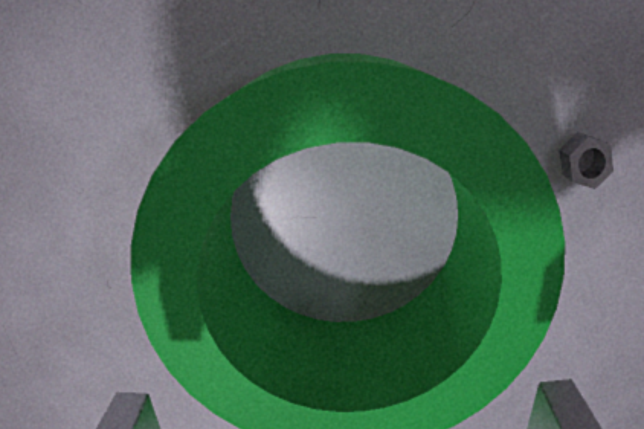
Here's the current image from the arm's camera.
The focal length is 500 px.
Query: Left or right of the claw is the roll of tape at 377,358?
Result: right
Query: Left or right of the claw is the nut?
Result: right
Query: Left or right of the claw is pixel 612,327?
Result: right
